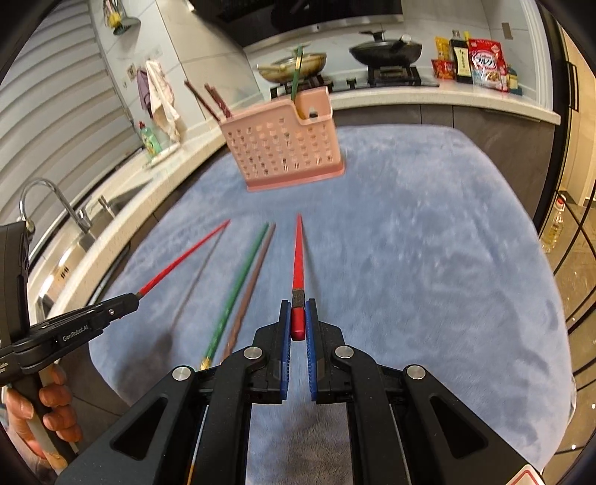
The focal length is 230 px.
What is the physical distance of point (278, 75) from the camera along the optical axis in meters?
0.75

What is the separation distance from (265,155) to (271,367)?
348mm

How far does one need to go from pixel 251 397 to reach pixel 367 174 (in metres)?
0.36

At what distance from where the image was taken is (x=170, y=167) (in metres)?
0.60

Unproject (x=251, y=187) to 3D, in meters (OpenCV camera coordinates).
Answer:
(-0.089, -0.117, 0.415)

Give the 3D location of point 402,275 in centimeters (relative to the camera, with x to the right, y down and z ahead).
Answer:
(10.2, 2.4, 21.1)

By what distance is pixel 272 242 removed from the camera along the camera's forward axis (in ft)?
0.98

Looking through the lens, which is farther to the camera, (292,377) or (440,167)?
(440,167)

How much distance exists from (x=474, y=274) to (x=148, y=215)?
2.060 feet

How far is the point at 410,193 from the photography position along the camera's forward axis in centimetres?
29.0

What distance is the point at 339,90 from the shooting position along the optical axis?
68.7 cm

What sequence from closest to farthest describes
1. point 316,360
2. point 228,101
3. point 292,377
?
point 316,360 → point 292,377 → point 228,101

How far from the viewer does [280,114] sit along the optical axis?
0.980ft

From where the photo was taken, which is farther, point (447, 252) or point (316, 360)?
point (447, 252)

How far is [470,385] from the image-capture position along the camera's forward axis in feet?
0.40

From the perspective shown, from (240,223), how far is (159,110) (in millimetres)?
841

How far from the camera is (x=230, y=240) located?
32.8 cm
